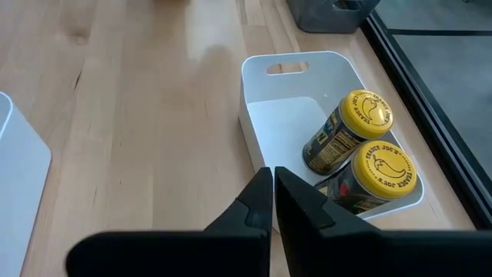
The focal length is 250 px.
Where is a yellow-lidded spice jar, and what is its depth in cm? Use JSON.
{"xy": [359, 121], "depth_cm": 21.8}
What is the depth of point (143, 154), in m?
0.29
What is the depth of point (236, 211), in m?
0.07
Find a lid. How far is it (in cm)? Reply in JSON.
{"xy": [383, 168], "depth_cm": 19.7}
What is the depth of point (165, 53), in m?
0.37
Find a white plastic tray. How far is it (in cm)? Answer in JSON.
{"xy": [289, 100], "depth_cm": 35.7}
